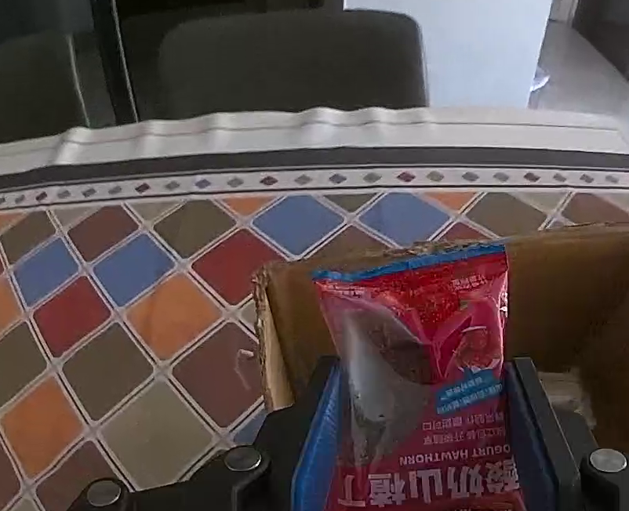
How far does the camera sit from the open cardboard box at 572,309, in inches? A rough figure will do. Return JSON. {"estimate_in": 11}
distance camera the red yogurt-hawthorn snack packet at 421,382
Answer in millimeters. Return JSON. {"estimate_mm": 107}
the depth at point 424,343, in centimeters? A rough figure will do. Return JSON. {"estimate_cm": 11}
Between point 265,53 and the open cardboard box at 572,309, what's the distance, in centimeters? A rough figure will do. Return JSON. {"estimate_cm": 50}
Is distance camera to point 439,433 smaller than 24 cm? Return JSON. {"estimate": true}
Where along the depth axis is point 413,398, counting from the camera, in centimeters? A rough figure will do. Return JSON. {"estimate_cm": 11}
